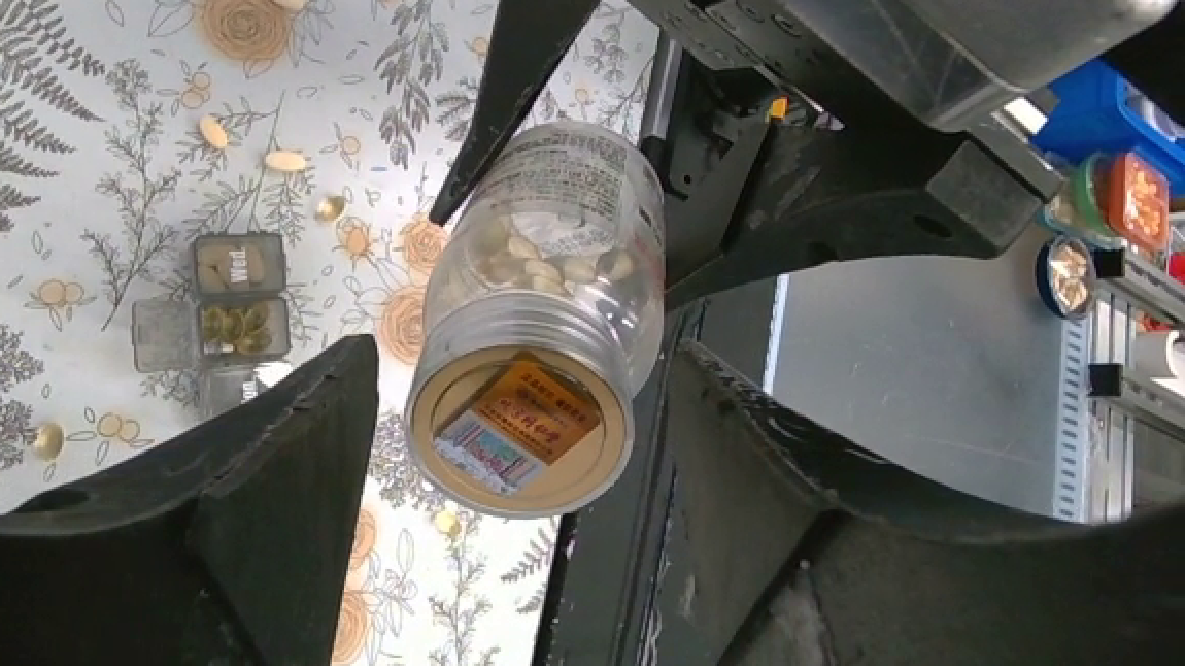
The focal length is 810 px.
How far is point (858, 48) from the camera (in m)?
0.083
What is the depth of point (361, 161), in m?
0.411
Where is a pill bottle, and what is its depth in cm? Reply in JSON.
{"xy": [547, 283], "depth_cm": 14.8}
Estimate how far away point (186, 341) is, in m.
0.329
